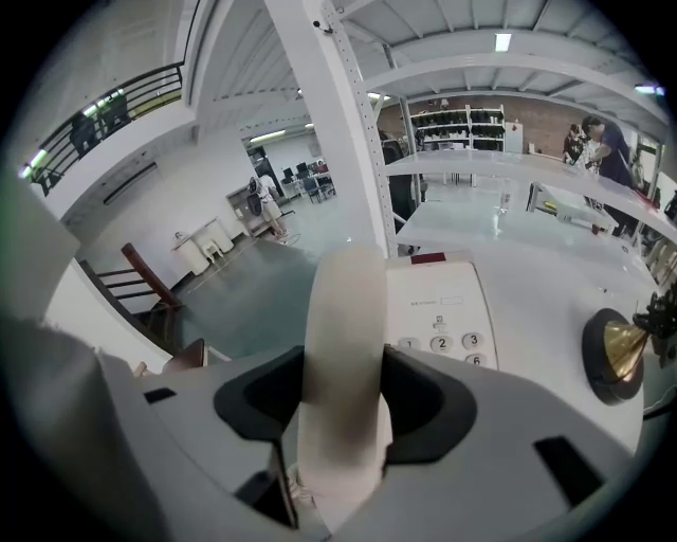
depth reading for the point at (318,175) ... 4.5 m
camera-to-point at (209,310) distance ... 1.6 m
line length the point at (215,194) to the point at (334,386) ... 4.4 m
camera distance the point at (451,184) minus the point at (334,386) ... 3.0 m
